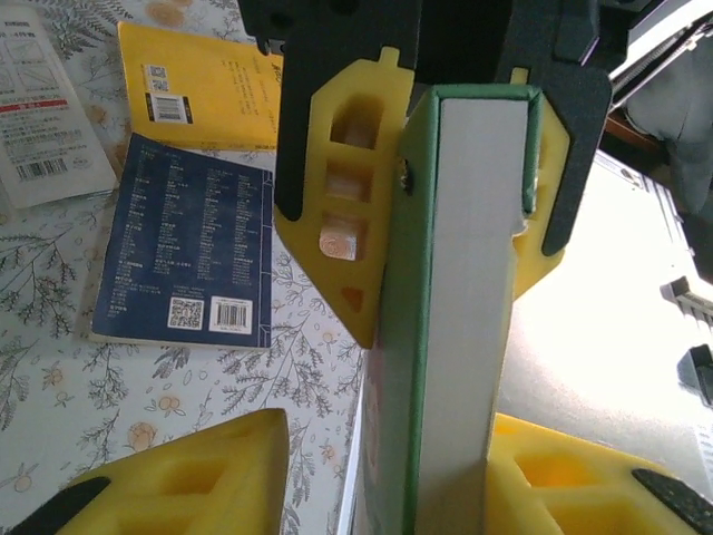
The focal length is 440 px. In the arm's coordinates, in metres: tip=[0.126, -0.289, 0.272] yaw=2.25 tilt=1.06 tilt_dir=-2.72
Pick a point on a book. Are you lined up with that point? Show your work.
Book: pixel (468, 312)
Where the gripper would land if lowered vertically: (368, 427)
Offset right in the picture: about -0.003 m
Offset up in the picture: about 0.008 m
Picture right, in the arm's axes = (cos(yaw), sin(yaw)) = (cos(2.25), sin(2.25)) = (-0.628, 0.778)
Picture up, in the arm's axes = (-sin(yaw), cos(yaw)) = (-0.778, -0.628)
Move = offset right * picture right + offset up * picture up = -0.003 * (-0.628, 0.778) + 0.008 * (-0.778, -0.628) = (-0.004, -0.007) m
Goal = tip + move = (0.126, -0.289) + (-0.004, -0.007) = (0.122, -0.296) m
Distance to move = sqrt((-0.004)^2 + (-0.007)^2) = 0.008 m
Lined up (within 0.02 m)? 0.008 < 0.02, so yes
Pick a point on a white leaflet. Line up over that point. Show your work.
White leaflet: pixel (45, 112)
Where the gripper would land if lowered vertically: (368, 427)
Offset right in the picture: about -0.190 m
Offset up in the picture: about 0.287 m
Picture right, in the arm's axes = (cos(yaw), sin(yaw)) = (cos(2.25), sin(2.25)) = (-0.628, 0.778)
Picture up, in the arm's axes = (-sin(yaw), cos(yaw)) = (-0.778, -0.628)
Move = offset right * picture right + offset up * picture up = -0.190 * (-0.628, 0.778) + 0.287 * (-0.778, -0.628) = (-0.104, -0.328) m
Goal = tip + move = (0.126, -0.289) + (-0.104, -0.328) = (0.022, -0.617) m
Distance to move = sqrt((-0.104)^2 + (-0.328)^2) = 0.344 m
Lined up to begin with (within 0.02 m)? 0.344 >= 0.02, so no
